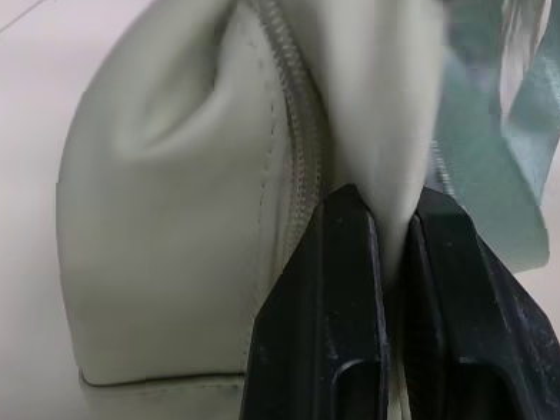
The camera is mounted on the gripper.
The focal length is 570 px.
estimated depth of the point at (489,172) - 116 mm
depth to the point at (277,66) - 96 mm
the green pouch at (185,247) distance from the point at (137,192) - 14 mm
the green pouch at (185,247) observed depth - 108 mm
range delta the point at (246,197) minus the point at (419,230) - 28 mm
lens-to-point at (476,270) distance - 67 mm
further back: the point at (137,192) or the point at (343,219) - the point at (137,192)
